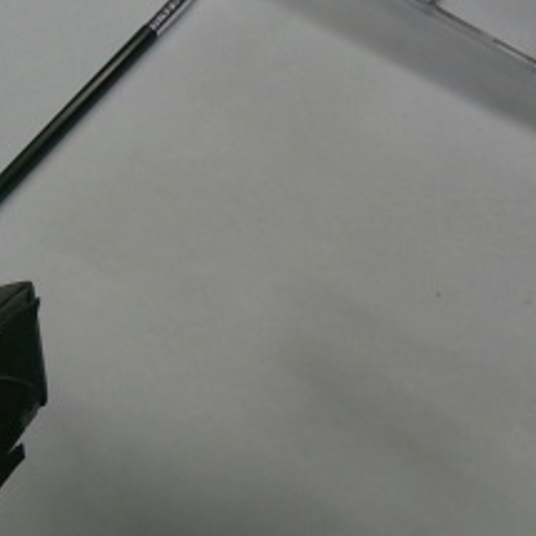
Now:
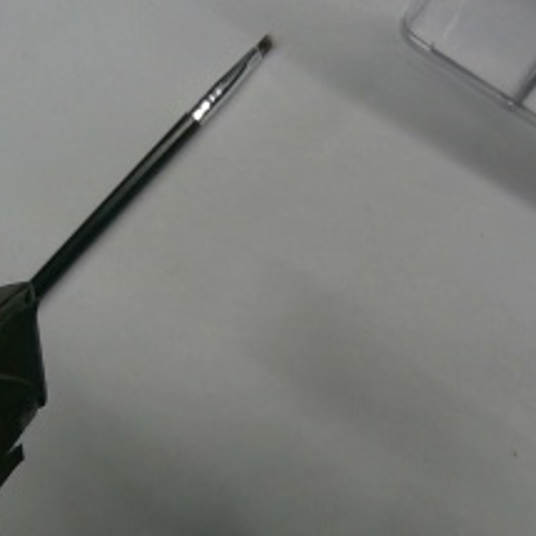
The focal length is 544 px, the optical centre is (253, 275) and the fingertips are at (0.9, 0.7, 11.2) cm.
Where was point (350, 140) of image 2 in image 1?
[288, 43]
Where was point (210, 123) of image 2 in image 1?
[165, 35]
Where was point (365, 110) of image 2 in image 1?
[300, 19]
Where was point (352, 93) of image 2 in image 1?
[290, 5]
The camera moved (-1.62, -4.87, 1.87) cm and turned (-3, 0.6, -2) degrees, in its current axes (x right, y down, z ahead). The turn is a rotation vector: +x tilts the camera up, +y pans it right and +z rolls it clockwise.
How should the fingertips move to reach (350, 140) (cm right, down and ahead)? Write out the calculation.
Same point in image 1: (288, 43)
Lens distortion: small
Without the rotation = (288, 43) rotated by (3, -0.6, 2) degrees = (292, 10)
Shift in y = 10 - 140 = -130 px
Pixels from centre = 10 - 275 = -265 px
Depth = (focal length * move down - pixels from centre * move ahead) / shift = (544 * (-4.87) - (-265) * 1.87) / (-130) = (-2649.28 - (-495.55)) / (-130) = -2153.73 / (-130) = 16.6 cm
Right of the camera = (x - centre x) * depth / focal length = (350 - 253) * 16.6 / 544 = 3.0 cm
Down from the camera = (y - centre y) * depth / focal length = (140 - 275) * 16.6 / 544 = -4.1 cm
Offset = (right, down, depth) - fingertips = (3.0, -4.1, 16.6) - (0.9, 0.7, 11.2) = (2.1, -4.8, 5.4) cm
Between the fingers? no
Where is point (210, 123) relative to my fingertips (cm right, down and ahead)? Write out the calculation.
Same point in image 1: (165, 35)
Lens distortion: small
Without the rotation = (165, 35) rotated by (3, -0.6, 2) degrees = (166, -3)
Shift in y = -3 - 123 = -126 px
Pixels from centre = -3 - 275 = -278 px
Depth = (focal length * move down - pixels from centre * move ahead) / shift = (544 * (-4.87) - (-278) * 1.87) / (-126) = (-2649.28 - (-519.86)) / (-126) = -2129.42 / (-126) = 16.9 cm
Right of the camera = (x - centre x) * depth / focal length = (210 - 253) * 16.9 / 544 = -1.3 cm
Down from the camera = (y - centre y) * depth / focal length = (123 - 275) * 16.9 / 544 = -4.7 cm
Offset = (right, down, depth) - fingertips = (-1.3, -4.7, 16.9) - (0.9, 0.7, 11.2) = (-2.2, -5.4, 5.7) cm
Between the fingers? no
